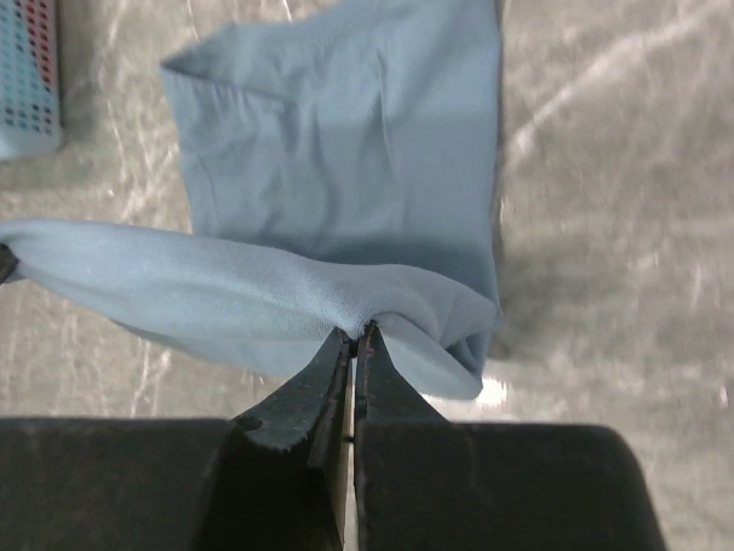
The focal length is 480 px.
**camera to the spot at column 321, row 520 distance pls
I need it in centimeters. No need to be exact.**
7 centimeters

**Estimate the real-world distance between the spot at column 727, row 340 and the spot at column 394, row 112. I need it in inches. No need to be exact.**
10 inches

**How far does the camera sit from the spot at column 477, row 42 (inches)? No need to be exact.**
12 inches

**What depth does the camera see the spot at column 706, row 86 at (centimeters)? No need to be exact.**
25 centimeters

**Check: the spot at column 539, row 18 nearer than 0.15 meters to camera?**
nope

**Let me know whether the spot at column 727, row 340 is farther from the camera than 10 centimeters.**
yep

